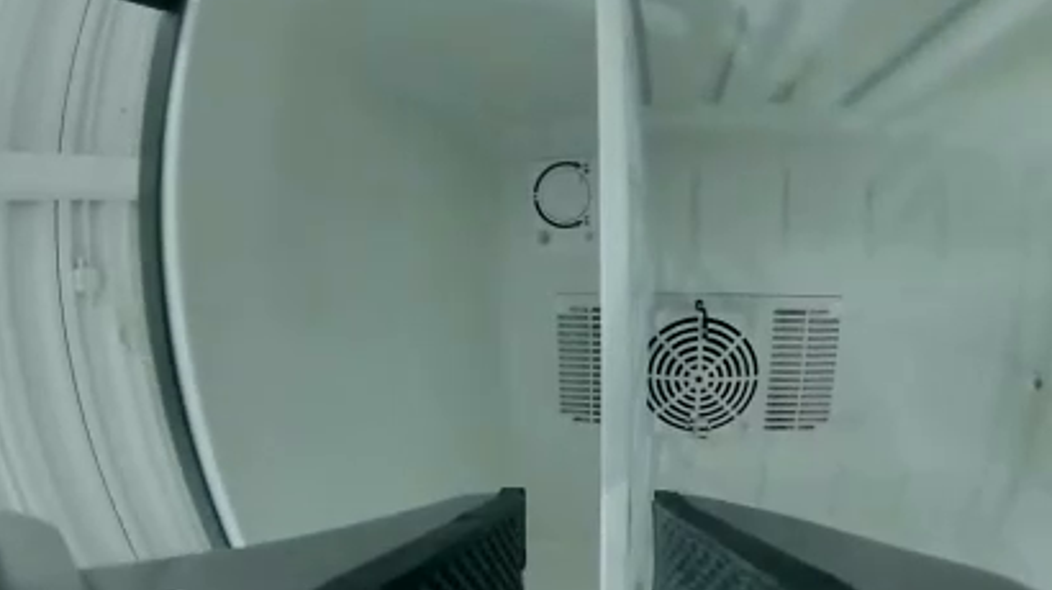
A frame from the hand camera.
Give a pixel on the round fan grille, and its distance along the optical axis in millimeters. Don't guess: give 'NOT_FOUND' if it isn't shown.
<701, 370>, 249 mm
